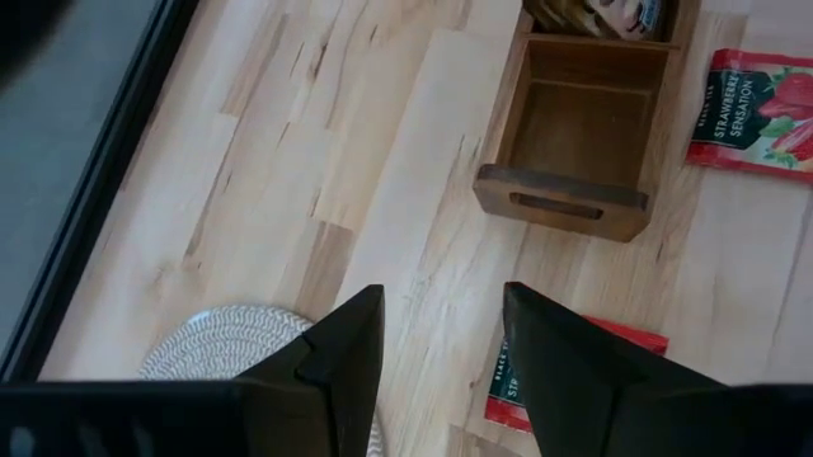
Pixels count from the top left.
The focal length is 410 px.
If the camera were centred on the red strawberry tea sachet at (752, 137) and should pan to centre the round grey-white disc, which pan direction would be an error, left or right?
Answer:
Right.
To wedge a folded napkin into the gap between the red strawberry tea sachet at (752, 137) and the round grey-white disc, which side of the red strawberry tea sachet at (752, 137) should it go against, from the camera's view: right or left?
Answer:
Left.
If the image were rotated a full 360 degrees, which side would the brown tray at (537, 178) be on, left or right?
Answer:
Right.
In standard image coordinates, where y grows downward, which of the red strawberry tea sachet at (752, 137) or the round grey-white disc has the smaller y value?
Answer:
The red strawberry tea sachet.
